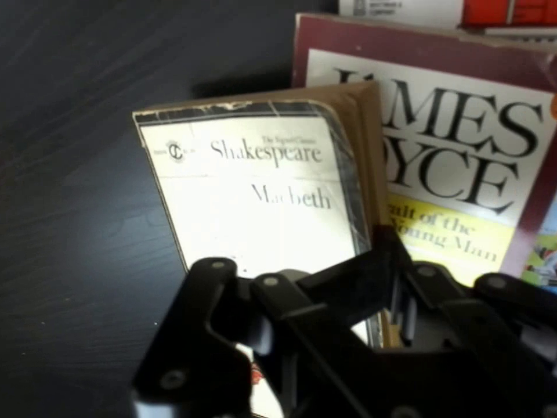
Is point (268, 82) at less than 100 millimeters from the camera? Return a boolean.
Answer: False
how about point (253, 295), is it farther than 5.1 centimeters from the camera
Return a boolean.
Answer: True
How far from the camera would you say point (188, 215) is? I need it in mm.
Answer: 209 millimeters
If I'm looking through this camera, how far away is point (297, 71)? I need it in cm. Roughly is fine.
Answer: 18 centimeters
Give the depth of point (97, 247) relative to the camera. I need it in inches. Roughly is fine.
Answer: 11 inches
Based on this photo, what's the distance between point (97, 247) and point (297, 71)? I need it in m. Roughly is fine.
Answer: 0.19 meters
